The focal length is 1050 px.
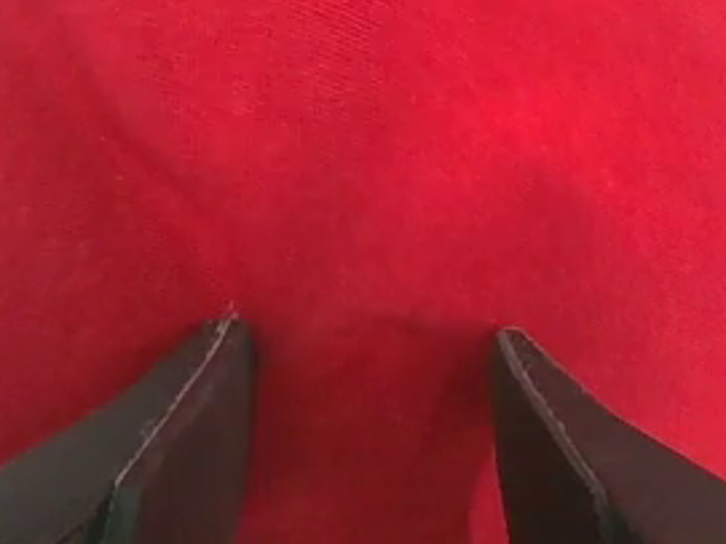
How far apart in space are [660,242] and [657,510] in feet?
0.264

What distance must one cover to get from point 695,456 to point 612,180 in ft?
0.148

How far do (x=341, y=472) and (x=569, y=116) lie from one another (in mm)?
61

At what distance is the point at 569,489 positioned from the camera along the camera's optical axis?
8.9 cm

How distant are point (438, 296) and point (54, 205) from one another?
5.4cm

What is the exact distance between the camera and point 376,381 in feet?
0.492

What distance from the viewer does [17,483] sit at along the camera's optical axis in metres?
0.090

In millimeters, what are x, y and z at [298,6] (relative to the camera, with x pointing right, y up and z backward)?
(-9, 36, -141)

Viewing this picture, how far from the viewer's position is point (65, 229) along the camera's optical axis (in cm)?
13.7

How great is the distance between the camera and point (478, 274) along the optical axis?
0.151 meters

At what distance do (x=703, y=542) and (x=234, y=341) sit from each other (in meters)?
0.075

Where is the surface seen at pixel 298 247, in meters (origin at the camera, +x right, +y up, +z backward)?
(-0.009, 0.003, -0.144)

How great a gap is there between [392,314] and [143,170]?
40mm

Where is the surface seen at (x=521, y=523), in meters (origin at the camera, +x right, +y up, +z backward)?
(0.018, -0.028, -0.118)

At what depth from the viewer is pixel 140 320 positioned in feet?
0.464

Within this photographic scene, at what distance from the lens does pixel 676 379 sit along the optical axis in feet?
0.526

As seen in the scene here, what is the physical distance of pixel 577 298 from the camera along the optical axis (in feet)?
0.509

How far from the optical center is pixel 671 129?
0.510ft
